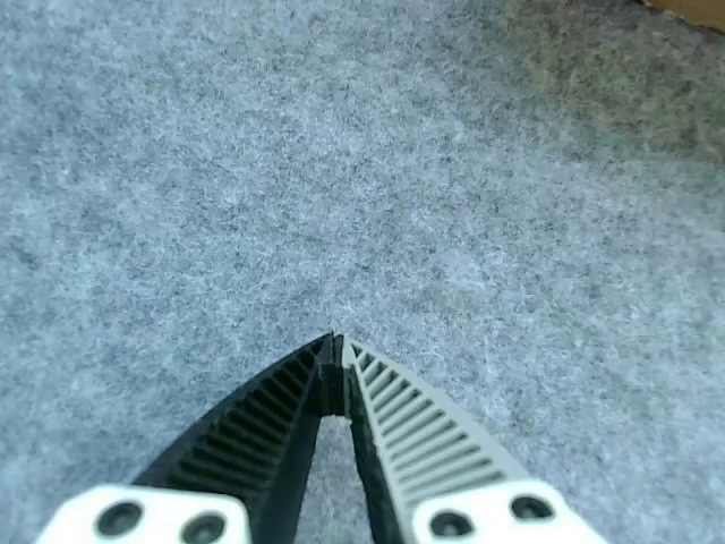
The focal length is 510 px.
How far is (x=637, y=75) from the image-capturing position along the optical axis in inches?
5.56

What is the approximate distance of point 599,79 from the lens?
140 millimetres

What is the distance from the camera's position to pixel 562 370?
13.7 cm

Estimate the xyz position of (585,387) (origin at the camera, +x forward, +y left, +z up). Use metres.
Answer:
(0.137, -0.061, -0.032)

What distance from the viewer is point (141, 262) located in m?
0.126

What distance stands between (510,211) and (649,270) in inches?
1.65

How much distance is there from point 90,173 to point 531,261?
11.4 centimetres

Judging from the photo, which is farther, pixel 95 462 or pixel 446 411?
pixel 95 462

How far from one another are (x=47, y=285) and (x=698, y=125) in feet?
0.575

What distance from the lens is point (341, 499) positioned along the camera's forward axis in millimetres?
130

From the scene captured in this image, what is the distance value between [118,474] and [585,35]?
0.543 feet

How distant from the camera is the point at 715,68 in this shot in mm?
143

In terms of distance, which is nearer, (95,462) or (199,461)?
(199,461)

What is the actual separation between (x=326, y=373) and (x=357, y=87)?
0.243 feet

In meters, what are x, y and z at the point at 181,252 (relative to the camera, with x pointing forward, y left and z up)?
(0.127, 0.042, 0.004)

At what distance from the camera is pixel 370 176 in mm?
132

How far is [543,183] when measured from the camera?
0.454 feet

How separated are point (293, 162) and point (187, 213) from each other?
0.098ft

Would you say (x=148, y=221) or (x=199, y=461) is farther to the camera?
(x=148, y=221)

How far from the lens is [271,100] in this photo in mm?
133

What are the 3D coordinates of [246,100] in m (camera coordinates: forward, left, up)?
(0.132, 0.028, 0.043)
